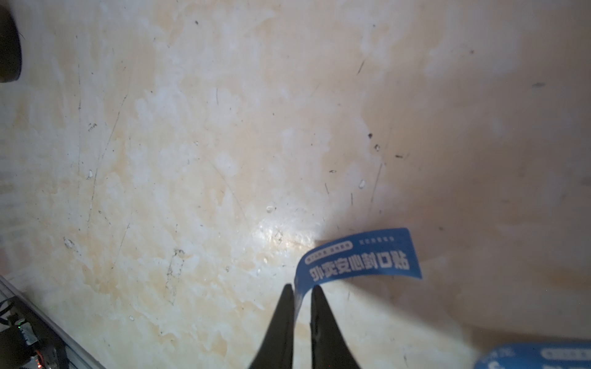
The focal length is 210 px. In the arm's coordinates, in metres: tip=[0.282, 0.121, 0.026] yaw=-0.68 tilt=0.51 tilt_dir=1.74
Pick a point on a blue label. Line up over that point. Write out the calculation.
Blue label: pixel (358, 255)
Where the gripper would land: (311, 278)
Offset right in the picture ≈ 0.023 m
Offset up in the picture ≈ 0.016 m
Picture right, in the arm's axes = (cos(yaw), sin(yaw)) = (cos(-0.68), sin(-0.68)) = (0.778, -0.629)
Picture up, in the arm's axes = (-sin(yaw), cos(yaw)) = (0.629, 0.778)
Move = offset right × picture right + offset up × picture up = 0.023 × (0.778, -0.629) + 0.016 × (0.629, 0.778) = (0.028, -0.002) m
Goal = tip + move = (0.282, 0.121) + (0.028, -0.002) = (0.310, 0.119) m
Length of the move = √(0.028² + (-0.002)²) = 0.028 m
Lined up before moving (within 0.02 m)? 0.028 ≥ 0.02, so no
